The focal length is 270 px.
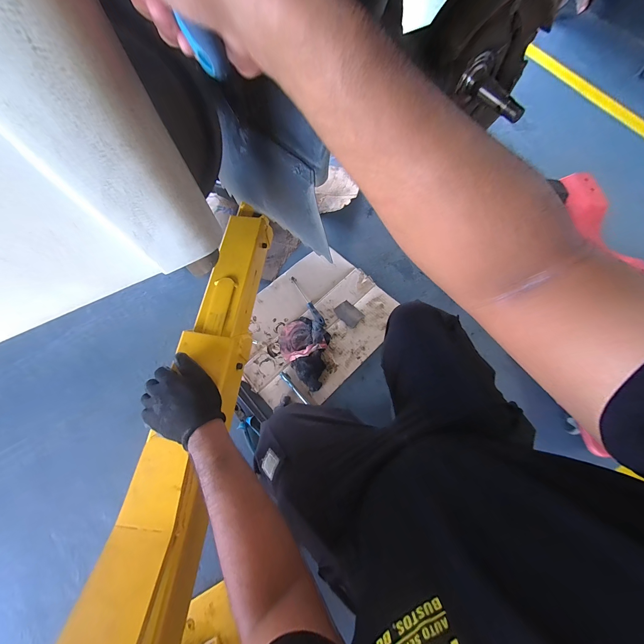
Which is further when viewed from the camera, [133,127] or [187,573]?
[187,573]

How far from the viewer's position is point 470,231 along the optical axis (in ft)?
0.58

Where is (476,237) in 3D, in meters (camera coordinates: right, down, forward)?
(0.100, -0.055, 0.177)

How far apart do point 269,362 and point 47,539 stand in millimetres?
745

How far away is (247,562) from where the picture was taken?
32.0 centimetres

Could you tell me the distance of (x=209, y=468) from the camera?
0.37 metres

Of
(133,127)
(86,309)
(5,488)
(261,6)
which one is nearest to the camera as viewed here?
(261,6)

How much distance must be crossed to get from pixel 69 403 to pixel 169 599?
0.81 meters

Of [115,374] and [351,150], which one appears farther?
[115,374]

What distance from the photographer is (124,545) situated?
36.2cm

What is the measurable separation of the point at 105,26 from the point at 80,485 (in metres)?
1.05

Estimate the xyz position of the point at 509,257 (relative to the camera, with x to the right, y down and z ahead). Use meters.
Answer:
(0.128, -0.044, 0.186)

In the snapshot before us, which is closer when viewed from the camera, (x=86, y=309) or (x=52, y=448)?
(x=52, y=448)

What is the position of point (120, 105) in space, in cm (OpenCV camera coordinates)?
(-14.4, -15.5, 19.5)

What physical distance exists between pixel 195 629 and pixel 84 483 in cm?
48.8

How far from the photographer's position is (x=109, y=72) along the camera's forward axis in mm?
182

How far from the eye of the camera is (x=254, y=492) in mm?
372

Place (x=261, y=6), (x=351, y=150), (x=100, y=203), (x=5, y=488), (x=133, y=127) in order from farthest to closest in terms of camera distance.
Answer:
(x=5, y=488)
(x=100, y=203)
(x=133, y=127)
(x=351, y=150)
(x=261, y=6)

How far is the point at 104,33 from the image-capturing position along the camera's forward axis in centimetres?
17.7

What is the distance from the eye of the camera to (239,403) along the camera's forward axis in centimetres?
85.2

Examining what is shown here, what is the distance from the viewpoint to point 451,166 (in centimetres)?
16.0

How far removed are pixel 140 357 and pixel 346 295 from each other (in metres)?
0.77
